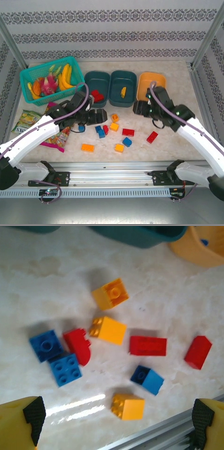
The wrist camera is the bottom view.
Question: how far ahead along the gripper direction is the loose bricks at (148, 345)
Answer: 19.8 centimeters

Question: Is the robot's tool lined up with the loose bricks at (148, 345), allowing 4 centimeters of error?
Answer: no

